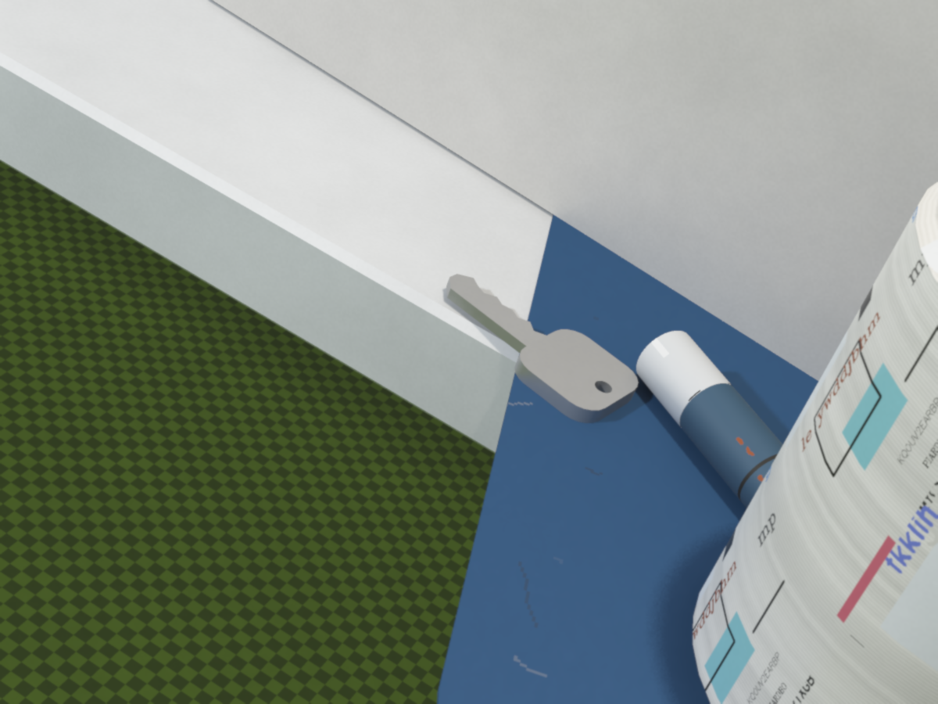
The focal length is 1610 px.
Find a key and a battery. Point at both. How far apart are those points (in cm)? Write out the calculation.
Key: pixel (552, 357), depth ≈ 35.1 cm
Battery: pixel (710, 411), depth ≈ 34.0 cm
Gap across the image ≈ 3.5 cm
Depth gap = 35.1 − 34.0 = 1.1 cm
Distance = √(gap across the image² + depth gap²) = √(3.5² + 1.1²) = 3.7 cm
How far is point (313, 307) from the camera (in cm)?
37.7
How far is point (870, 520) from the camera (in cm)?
24.4
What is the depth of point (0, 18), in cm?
40.1
